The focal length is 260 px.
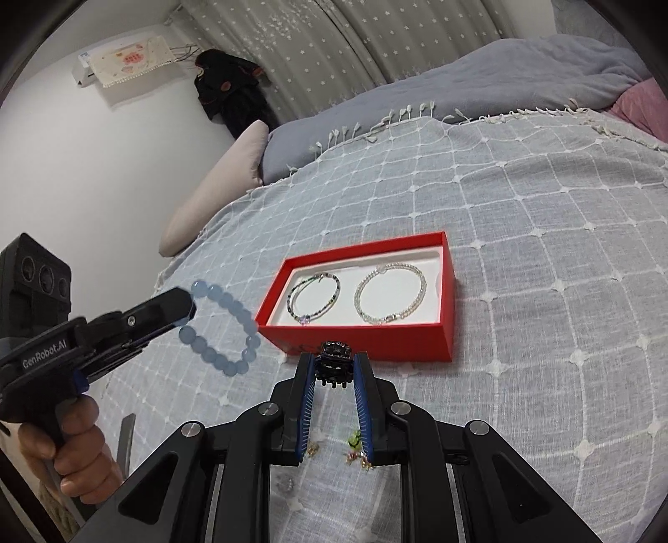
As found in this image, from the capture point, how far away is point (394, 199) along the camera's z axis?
36.9 centimetres

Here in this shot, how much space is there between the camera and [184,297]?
0.431 ft

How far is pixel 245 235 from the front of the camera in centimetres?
60.4

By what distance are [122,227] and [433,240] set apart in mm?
1740

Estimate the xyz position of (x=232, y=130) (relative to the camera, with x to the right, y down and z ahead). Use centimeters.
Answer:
(-94.0, -149.8, 187.6)

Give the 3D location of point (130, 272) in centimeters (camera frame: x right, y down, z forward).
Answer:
(-125.3, -13.9, 121.0)

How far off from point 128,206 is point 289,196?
54.09 inches

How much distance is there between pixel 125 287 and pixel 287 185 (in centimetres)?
127.1

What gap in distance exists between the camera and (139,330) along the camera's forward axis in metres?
0.111

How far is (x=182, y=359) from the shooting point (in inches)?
15.83

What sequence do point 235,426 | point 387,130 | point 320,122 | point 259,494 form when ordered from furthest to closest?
point 320,122, point 387,130, point 235,426, point 259,494

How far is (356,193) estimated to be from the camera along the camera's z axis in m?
0.444

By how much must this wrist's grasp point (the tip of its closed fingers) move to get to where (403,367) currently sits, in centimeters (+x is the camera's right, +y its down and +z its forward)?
(5.6, 2.4, 7.5)

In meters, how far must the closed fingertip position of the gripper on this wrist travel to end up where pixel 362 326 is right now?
0.055

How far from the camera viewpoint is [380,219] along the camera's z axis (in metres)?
0.351

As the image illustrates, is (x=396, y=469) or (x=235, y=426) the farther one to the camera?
(x=396, y=469)

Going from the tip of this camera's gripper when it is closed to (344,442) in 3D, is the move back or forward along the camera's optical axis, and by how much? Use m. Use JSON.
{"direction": "forward", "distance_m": 0.059}

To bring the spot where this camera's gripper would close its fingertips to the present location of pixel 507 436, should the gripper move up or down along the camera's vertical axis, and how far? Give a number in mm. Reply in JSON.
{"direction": "down", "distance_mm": 59}

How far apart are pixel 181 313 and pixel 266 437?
95mm

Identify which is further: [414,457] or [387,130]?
[387,130]

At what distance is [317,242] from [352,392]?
0.248 metres

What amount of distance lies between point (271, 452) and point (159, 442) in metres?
0.398

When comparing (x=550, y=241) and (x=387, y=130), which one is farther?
(x=387, y=130)

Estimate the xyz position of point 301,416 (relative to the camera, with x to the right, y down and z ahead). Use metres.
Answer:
(-0.011, 0.041, 0.079)

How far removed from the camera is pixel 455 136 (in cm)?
39.7

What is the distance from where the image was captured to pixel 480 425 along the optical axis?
6.5cm

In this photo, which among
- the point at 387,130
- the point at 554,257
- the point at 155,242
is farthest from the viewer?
the point at 155,242
